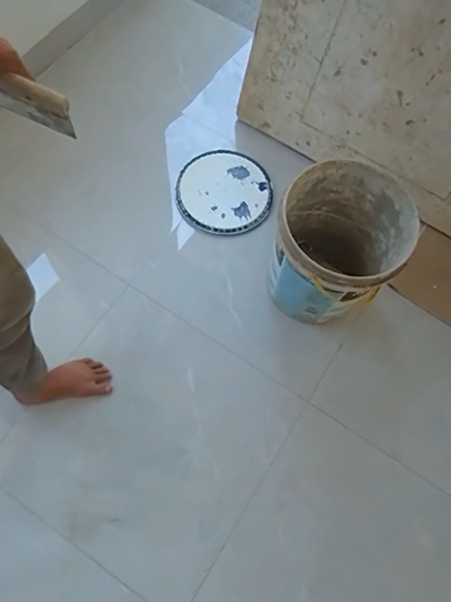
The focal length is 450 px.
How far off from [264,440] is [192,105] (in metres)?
1.157

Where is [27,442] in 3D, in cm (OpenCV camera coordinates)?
(-51.0, 36.6, 115.7)

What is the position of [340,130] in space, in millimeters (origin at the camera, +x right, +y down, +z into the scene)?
(348, -518, 1362)

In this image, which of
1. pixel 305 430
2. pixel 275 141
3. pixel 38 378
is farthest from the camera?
pixel 275 141

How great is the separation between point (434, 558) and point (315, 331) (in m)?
0.628

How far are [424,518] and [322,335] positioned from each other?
20.58 inches

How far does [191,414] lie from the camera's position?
1.205m

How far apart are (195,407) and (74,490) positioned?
0.363m

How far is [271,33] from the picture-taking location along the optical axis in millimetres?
1284

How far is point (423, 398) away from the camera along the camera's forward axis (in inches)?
48.85

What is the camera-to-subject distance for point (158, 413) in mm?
1210

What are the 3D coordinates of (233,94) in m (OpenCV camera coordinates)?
(0.029, -0.721, 1.569)

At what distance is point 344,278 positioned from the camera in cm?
94.9

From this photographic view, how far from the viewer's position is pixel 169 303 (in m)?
1.290

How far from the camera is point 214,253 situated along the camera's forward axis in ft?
4.457

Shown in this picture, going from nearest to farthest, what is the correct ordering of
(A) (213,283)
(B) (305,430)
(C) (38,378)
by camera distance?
(C) (38,378) < (B) (305,430) < (A) (213,283)

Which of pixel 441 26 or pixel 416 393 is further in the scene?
pixel 416 393

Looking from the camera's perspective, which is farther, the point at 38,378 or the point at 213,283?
the point at 213,283

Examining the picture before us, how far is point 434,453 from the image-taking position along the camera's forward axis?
118.4 centimetres

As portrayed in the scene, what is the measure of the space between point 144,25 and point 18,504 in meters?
1.663

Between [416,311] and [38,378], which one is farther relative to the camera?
[416,311]

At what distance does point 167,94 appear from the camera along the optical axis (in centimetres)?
161.8

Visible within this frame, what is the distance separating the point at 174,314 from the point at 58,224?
460 millimetres
